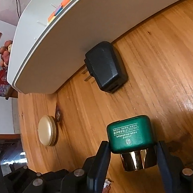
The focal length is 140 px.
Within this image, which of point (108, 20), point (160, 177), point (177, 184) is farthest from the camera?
point (108, 20)

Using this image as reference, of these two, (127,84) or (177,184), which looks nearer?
(177,184)

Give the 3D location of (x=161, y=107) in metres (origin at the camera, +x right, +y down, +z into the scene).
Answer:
(0.062, 0.010, 0.127)

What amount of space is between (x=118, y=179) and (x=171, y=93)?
0.367ft

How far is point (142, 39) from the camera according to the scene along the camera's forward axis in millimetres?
153

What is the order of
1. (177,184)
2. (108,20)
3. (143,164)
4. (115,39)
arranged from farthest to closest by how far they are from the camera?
(115,39), (108,20), (143,164), (177,184)

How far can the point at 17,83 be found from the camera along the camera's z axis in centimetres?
17.5

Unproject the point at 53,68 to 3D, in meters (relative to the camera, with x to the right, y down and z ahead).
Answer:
(-0.058, -0.037, 0.184)

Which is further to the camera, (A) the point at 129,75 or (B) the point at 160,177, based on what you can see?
(A) the point at 129,75

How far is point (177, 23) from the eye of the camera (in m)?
0.13

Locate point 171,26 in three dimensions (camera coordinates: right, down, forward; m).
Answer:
(0.078, -0.081, 0.131)

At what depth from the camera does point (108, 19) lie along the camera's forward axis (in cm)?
13.9

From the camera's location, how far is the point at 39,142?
0.885 ft

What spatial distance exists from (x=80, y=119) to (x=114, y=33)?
0.12m

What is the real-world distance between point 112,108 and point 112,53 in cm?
6.3

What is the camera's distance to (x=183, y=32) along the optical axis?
4.80 inches

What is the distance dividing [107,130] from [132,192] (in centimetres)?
8.7

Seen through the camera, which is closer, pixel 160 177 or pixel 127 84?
pixel 160 177

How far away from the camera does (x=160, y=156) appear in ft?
0.28

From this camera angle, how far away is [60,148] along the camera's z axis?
0.721 ft

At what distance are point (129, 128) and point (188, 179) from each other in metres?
0.05

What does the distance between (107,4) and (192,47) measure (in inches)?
3.72

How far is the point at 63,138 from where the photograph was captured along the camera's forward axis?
8.51 inches
